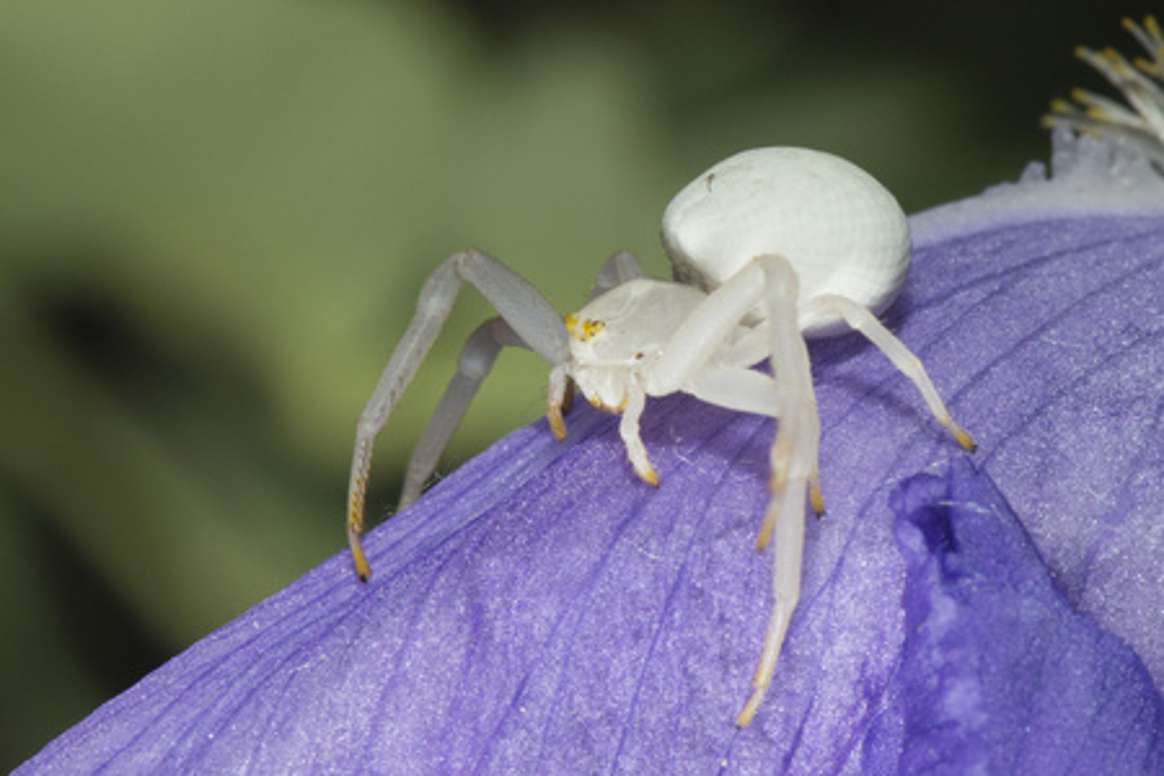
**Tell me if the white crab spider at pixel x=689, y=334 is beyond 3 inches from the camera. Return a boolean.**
False

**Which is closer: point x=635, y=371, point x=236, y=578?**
Point x=635, y=371

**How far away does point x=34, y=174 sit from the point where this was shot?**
Around 3.3 inches

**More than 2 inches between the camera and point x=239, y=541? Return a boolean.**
True

